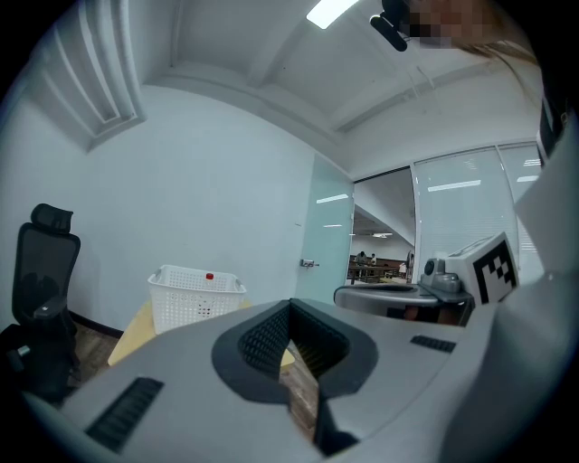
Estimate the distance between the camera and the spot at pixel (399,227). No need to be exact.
3.4 metres.
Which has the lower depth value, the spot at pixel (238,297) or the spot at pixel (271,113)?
The spot at pixel (238,297).
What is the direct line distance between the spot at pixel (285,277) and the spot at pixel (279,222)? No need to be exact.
0.6 metres.
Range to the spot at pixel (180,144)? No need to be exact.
0.9 metres.
